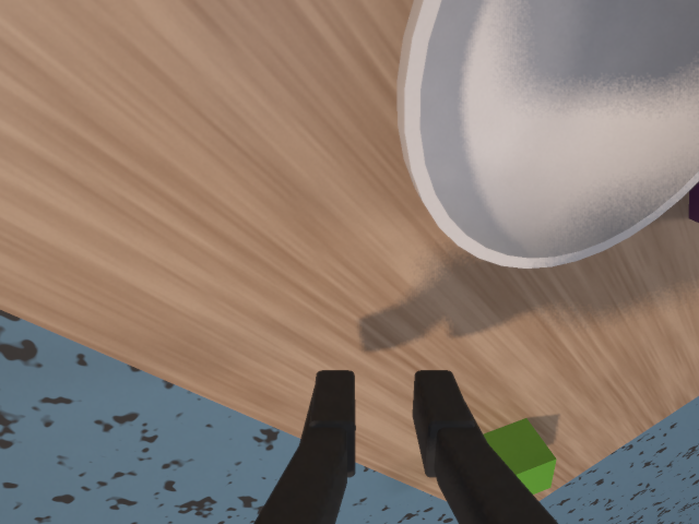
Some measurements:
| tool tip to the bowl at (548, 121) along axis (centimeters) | 1.8 |
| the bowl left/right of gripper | right |
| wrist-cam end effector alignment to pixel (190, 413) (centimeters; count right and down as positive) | [-6.6, 2.1] |
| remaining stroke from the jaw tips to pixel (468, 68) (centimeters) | 0.8 |
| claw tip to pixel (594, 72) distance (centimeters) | 10.5 |
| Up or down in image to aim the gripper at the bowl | up |
